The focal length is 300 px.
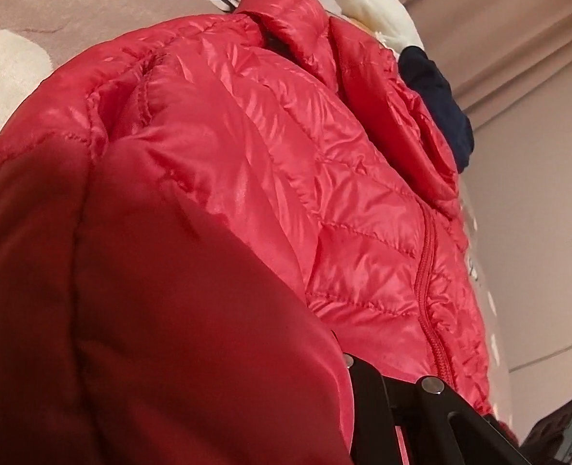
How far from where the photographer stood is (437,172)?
0.896ft

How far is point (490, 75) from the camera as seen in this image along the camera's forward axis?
1110 millimetres

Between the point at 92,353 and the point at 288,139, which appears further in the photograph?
the point at 288,139

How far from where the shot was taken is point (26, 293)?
0.045 metres

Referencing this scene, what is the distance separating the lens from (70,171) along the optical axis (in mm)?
63

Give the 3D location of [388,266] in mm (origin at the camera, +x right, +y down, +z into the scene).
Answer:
(53, 17, 148)

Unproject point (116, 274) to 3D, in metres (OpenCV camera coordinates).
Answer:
(-0.035, 0.009, 0.054)

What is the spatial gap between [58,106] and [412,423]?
14.3 cm

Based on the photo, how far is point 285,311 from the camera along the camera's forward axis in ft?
0.221

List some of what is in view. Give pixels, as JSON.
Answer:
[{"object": "red puffer jacket", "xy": [255, 207]}]

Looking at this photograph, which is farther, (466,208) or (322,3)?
(466,208)

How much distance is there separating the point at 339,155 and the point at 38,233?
15.9 centimetres

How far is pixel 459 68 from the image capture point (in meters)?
1.114

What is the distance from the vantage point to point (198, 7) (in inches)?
7.33

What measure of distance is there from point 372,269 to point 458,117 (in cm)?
66.5

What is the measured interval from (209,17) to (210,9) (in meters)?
0.089

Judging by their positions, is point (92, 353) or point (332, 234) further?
point (332, 234)

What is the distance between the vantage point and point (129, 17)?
0.368 feet
